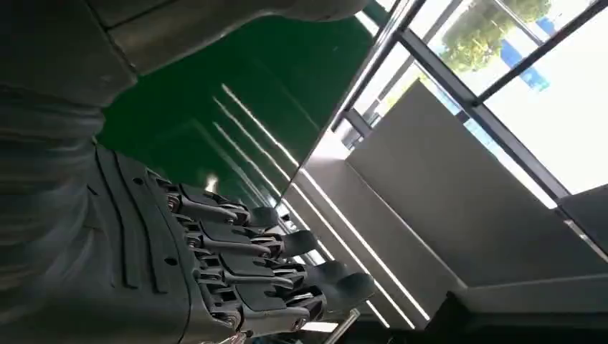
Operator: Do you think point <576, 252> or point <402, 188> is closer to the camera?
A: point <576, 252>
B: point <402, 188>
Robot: A
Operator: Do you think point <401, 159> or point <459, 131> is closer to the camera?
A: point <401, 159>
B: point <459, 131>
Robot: B
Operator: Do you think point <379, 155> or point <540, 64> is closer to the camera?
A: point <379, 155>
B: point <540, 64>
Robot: B
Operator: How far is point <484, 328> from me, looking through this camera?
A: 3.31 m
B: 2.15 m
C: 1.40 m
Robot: A
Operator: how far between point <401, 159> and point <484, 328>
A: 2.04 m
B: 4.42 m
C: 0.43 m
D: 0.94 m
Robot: A
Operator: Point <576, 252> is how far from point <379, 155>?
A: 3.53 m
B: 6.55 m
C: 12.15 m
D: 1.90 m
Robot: D
